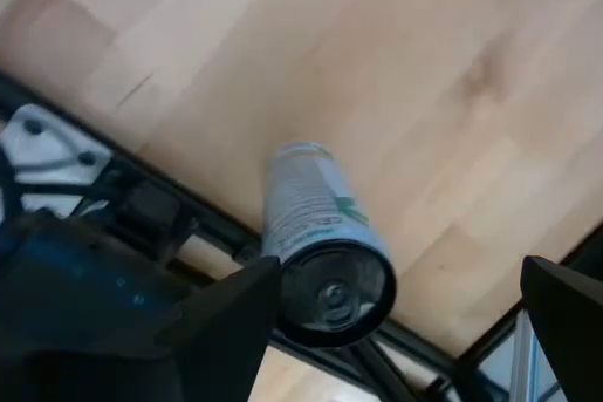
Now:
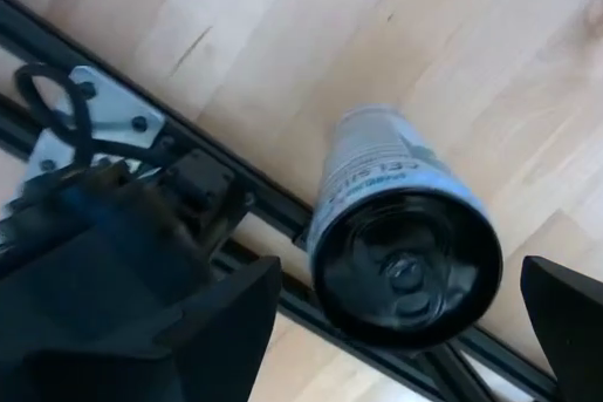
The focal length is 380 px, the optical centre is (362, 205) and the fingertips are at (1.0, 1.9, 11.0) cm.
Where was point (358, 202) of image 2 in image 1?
[302, 249]
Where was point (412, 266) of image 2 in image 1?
[338, 290]
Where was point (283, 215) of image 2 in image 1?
[224, 235]
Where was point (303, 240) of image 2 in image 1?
[245, 258]
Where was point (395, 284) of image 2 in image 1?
[326, 302]
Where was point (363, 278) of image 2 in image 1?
[304, 298]
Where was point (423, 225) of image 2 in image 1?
[345, 263]
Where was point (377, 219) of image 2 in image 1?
[314, 259]
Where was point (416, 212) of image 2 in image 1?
[341, 254]
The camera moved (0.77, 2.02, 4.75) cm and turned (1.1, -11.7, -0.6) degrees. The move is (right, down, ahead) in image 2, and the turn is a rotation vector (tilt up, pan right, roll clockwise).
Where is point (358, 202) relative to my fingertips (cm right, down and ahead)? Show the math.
Same point in image 1: (302, 249)
Lens distortion: small
Without the rotation = (302, 249) rotated by (-1.1, 11.7, 0.6) degrees = (380, 256)
Disparity in y = 256 - 202 = 54 px
Pixels from centre = 256 - 205 = 51 px
Depth = (focal length · move down - pixels from centre · move ahead) / disparity = (380 · 2.02 - 51 · 4.75) / 54 = (767.6 - 242.25) / 54 = 525.35 / 54 = 9.7 cm
Right of the camera = (x - centre x) · depth / focal length = (358 - 362) · 9.7 / 380 = -0.1 cm
Down from the camera = (y - centre y) · depth / focal length = (202 - 205) · 9.7 / 380 = -0.1 cm
From the fingertips = (right, down, depth) - fingertips = (-0.1, -0.1, 9.7) - (1.0, 1.9, 11.0) = (-1.1, -2.0, -1.3) cm
Is that point where the fingertips would close? no
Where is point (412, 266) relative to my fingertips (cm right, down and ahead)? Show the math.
Same point in image 1: (338, 290)
Lens distortion: small
Without the rotation = (338, 290) rotated by (-1.1, 11.7, 0.6) degrees = (415, 299)
Disparity in y = 299 - 266 = 33 px
Pixels from centre = 299 - 205 = 94 px
Depth = (focal length · move down - pixels from centre · move ahead) / disparity = (380 · 2.02 - 94 · 4.75) / 33 = (767.6 - 446.5) / 33 = 321.1 / 33 = 9.7 cm
Right of the camera = (x - centre x) · depth / focal length = (412 - 362) · 9.7 / 380 = 1.3 cm
Down from the camera = (y - centre y) · depth / focal length = (266 - 205) · 9.7 / 380 = 1.6 cm
From the fingertips = (right, down, depth) - fingertips = (1.3, 1.6, 9.7) - (1.0, 1.9, 11.0) = (0.3, -0.3, -1.3) cm
Is that point where the fingertips would close? yes
